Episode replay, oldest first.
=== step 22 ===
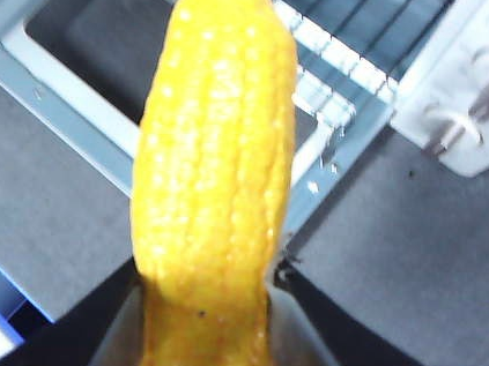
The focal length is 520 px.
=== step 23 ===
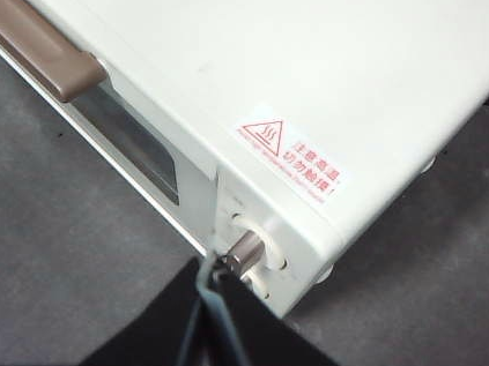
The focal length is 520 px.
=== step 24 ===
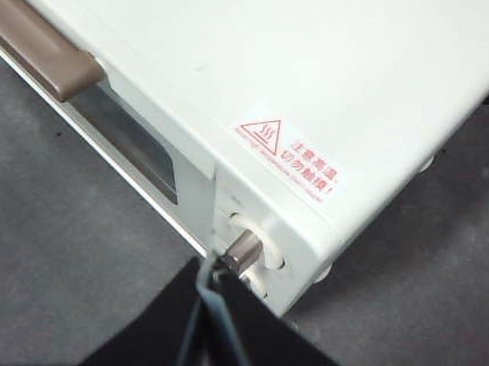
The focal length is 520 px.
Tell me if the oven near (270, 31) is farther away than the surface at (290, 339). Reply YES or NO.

YES

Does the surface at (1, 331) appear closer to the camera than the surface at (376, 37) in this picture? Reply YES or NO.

NO

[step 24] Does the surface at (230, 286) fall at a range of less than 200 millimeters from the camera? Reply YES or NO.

YES

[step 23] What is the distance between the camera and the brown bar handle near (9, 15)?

Around 256 millimeters

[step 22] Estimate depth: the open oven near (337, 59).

Around 358 millimeters

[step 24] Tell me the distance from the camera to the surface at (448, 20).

Around 267 millimeters

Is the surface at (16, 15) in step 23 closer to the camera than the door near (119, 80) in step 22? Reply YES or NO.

YES

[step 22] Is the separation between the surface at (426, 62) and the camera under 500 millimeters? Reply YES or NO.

YES

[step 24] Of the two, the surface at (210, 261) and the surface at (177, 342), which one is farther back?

The surface at (210, 261)

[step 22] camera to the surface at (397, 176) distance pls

Around 397 millimeters

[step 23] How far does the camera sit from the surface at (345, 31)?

Around 258 millimeters

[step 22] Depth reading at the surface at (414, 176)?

Around 397 millimeters

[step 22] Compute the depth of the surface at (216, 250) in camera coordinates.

Around 111 millimeters

